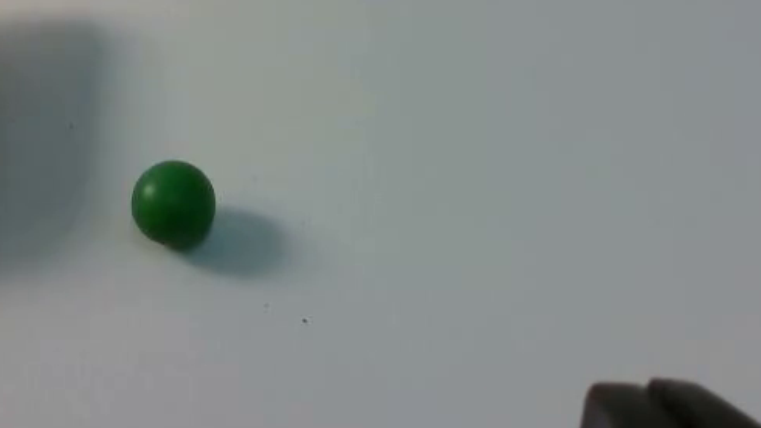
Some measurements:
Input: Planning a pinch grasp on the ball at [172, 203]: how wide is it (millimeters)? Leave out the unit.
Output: 44
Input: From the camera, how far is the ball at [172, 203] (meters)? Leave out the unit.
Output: 0.471
